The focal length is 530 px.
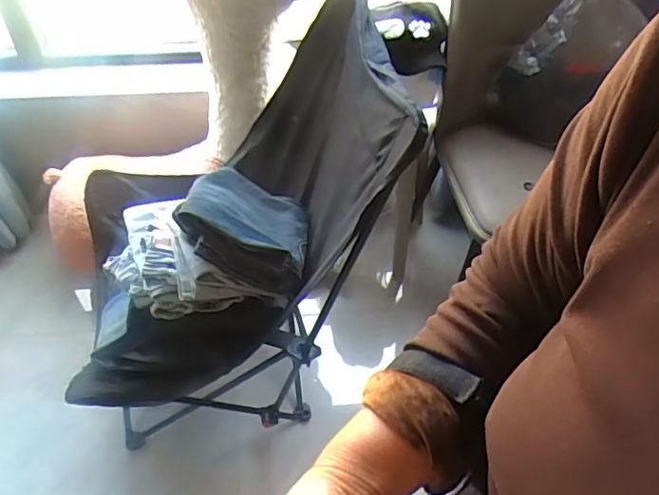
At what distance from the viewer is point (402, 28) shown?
3.549ft

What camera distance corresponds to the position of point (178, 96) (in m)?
1.402

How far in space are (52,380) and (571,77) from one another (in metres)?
1.505

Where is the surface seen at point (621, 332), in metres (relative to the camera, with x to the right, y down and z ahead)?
(0.117, 0.034, 0.216)

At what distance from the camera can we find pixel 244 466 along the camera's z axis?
1301 millimetres

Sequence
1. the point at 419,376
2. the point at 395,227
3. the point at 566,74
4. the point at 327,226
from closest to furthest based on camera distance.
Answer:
the point at 419,376
the point at 327,226
the point at 566,74
the point at 395,227

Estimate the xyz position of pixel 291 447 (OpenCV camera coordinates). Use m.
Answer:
(-0.097, 0.506, 1.327)

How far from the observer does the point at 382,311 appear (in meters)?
1.504

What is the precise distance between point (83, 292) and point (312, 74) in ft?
4.511

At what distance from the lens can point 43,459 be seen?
1.355m

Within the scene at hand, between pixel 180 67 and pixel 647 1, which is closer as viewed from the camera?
pixel 647 1

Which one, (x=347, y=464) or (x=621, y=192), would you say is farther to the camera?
(x=347, y=464)

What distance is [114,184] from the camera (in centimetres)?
123.3

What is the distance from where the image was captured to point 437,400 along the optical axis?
0.339 meters

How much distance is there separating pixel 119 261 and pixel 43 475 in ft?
2.429

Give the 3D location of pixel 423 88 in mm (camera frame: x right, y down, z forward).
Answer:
(198, -332, 1144)

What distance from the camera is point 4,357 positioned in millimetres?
1403

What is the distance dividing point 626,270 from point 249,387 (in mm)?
1126

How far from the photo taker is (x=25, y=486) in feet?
4.317

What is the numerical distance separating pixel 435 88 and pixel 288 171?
37.6cm

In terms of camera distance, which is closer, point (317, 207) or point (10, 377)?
point (317, 207)

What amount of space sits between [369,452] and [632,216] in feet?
0.663

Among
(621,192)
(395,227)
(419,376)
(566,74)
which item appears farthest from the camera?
(395,227)
